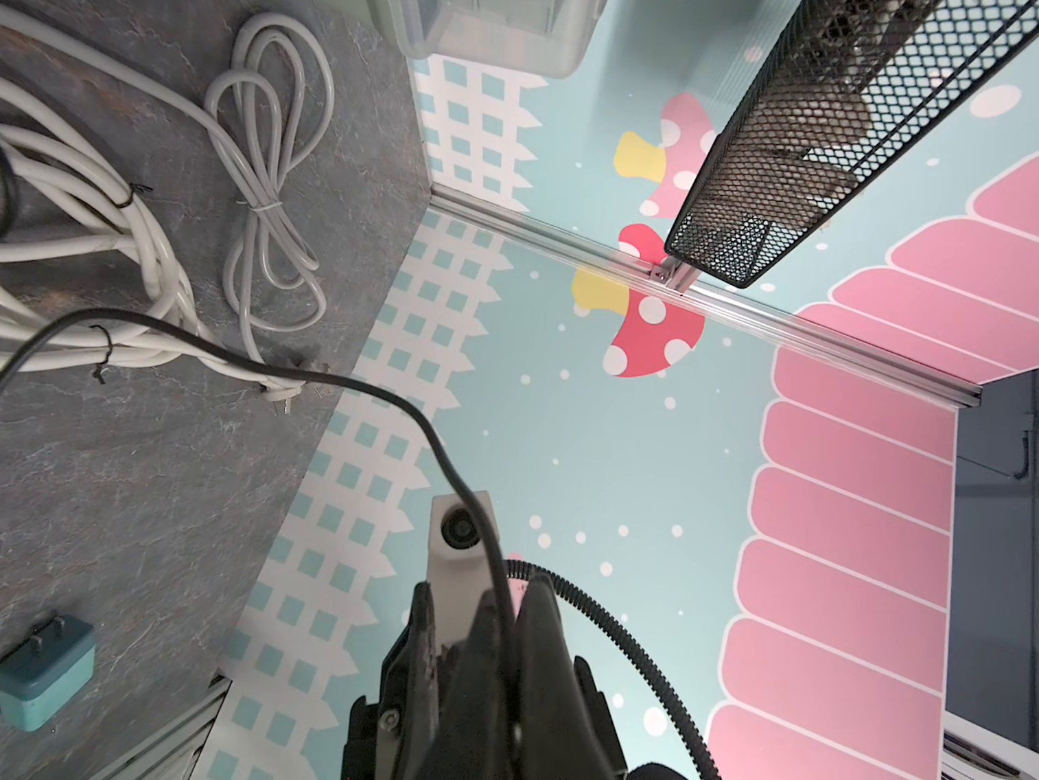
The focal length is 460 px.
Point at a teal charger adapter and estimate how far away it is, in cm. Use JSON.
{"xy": [44, 672], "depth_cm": 27.9}
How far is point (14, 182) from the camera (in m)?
0.20
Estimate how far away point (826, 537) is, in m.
0.69
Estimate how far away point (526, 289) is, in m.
0.79
